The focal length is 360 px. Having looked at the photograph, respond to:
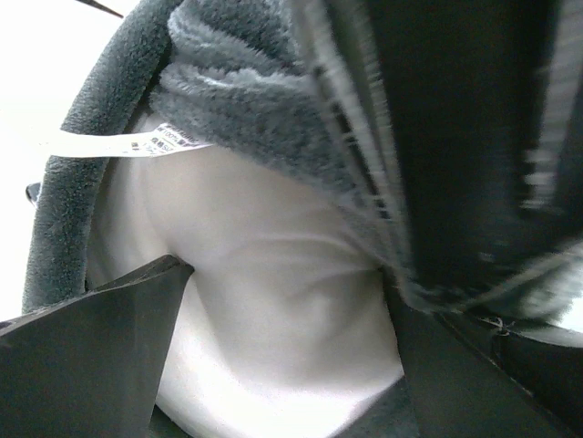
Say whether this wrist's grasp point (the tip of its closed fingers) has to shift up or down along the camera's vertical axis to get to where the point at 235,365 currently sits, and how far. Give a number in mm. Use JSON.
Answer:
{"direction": "down", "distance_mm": 38}

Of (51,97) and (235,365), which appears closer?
(235,365)

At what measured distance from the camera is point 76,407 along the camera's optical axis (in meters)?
0.07

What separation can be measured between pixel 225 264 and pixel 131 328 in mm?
43

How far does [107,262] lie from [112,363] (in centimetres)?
7.8

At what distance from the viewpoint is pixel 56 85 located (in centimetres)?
53.1

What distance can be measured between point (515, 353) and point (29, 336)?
0.09 m

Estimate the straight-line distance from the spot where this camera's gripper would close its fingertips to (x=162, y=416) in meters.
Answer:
0.09

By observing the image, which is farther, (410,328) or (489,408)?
(410,328)

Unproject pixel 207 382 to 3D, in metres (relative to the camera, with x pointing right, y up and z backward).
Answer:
(-0.035, -0.065, -0.148)

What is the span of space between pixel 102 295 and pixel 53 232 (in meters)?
0.07

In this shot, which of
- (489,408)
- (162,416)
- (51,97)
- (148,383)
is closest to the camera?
(489,408)

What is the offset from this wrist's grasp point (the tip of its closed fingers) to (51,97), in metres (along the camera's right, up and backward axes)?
(-0.355, 0.211, -0.371)

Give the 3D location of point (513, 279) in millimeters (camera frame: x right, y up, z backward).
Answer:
(51, -12, -81)

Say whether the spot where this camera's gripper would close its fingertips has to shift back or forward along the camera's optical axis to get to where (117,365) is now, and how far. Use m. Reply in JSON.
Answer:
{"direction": "back", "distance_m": 0.059}

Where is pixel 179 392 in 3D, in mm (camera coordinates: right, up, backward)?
(-47, -71, -151)

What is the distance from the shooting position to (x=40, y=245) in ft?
0.46

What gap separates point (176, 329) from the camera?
0.15m

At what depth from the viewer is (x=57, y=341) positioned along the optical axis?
0.07 metres

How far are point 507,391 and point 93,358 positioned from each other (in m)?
0.09

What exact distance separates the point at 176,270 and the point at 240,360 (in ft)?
0.15

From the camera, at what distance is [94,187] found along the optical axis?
140 mm

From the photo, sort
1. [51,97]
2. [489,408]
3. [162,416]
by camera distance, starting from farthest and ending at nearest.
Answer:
[51,97] > [162,416] > [489,408]

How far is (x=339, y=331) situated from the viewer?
0.13m

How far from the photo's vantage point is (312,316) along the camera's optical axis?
0.13m

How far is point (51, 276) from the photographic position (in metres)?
0.14
